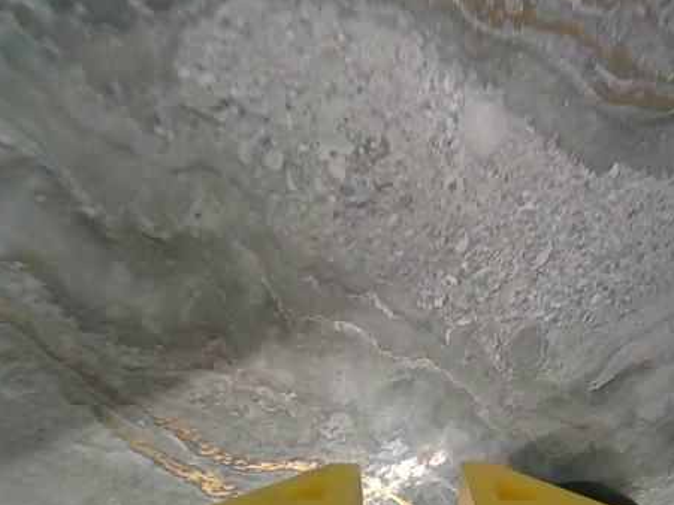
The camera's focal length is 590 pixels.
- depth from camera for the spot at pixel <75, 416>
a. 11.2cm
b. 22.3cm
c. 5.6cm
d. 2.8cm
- a
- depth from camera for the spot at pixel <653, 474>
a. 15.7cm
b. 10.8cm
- a
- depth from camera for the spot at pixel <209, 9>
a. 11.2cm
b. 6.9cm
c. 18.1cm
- a
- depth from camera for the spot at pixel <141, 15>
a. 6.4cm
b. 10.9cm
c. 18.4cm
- b
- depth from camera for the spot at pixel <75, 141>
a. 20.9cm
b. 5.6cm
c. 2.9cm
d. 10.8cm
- d
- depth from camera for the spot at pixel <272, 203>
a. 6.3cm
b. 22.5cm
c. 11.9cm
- c
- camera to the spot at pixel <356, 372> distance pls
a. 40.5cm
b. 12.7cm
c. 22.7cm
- b
